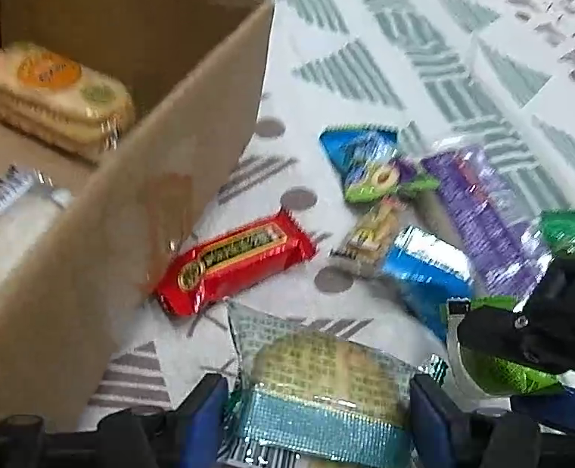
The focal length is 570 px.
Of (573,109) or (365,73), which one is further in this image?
(573,109)

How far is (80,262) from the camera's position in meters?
0.135

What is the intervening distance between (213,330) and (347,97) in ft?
0.590

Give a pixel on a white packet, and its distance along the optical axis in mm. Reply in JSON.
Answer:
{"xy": [0, 240], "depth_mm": 183}

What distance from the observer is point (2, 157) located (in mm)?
235

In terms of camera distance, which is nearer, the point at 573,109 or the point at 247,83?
the point at 247,83

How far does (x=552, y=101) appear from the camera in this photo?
1.339ft

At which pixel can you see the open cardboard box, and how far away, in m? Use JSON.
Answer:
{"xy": [144, 232], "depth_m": 0.169}

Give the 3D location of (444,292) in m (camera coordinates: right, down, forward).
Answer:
(0.068, 0.025, 0.237)

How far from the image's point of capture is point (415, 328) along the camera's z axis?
0.798 ft

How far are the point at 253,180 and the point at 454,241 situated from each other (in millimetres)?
103

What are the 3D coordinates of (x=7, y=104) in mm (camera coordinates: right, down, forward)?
(-132, -62, 238)

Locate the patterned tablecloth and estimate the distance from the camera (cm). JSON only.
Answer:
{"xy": [401, 51], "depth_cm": 38.5}

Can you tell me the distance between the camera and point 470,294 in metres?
0.238

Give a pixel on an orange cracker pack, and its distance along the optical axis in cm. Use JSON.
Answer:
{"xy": [60, 96], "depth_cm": 23.6}

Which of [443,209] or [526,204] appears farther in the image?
[526,204]

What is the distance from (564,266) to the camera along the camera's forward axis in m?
0.134

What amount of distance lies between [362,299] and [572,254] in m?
0.115

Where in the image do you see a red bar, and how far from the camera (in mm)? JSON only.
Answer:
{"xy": [234, 263], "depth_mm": 228}

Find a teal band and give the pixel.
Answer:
(321, 426)

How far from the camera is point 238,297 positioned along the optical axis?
0.234 m

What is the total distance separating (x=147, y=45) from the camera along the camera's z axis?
0.779ft

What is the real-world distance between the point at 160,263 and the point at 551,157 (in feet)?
0.950
